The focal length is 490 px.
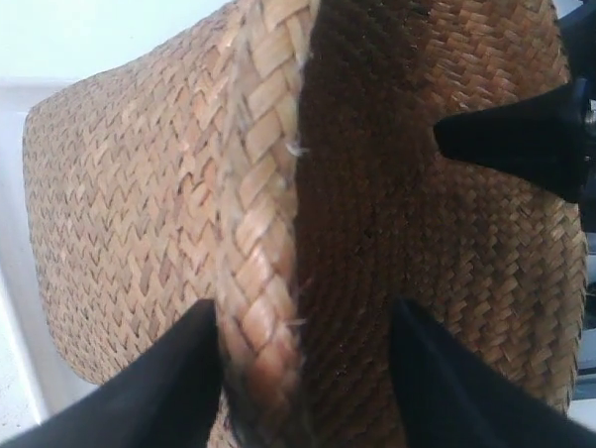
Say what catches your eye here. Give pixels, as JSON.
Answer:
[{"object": "brown woven straw basket", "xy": [134, 205]}]

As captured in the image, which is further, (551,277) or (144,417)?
(551,277)

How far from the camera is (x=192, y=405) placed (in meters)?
0.10

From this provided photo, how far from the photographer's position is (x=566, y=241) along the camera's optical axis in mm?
220

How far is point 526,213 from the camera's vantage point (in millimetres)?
225

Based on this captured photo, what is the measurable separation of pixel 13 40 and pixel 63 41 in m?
0.04

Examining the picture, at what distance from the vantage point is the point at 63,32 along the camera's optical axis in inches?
14.83

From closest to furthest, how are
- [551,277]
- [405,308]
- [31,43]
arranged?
[405,308]
[551,277]
[31,43]

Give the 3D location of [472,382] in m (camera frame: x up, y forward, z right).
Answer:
(-0.026, 0.081, 0.028)

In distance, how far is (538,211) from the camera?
8.87 inches

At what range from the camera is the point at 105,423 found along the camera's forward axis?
6.9cm

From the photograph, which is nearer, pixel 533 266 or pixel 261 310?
pixel 261 310

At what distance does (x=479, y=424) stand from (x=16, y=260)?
0.970 ft

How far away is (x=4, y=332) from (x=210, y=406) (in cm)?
22.8

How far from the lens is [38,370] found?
28.4 cm

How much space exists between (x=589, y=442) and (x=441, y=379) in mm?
26

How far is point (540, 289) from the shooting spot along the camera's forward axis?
0.685ft

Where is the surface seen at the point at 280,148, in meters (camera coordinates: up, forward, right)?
(0.013, 0.086, -0.003)
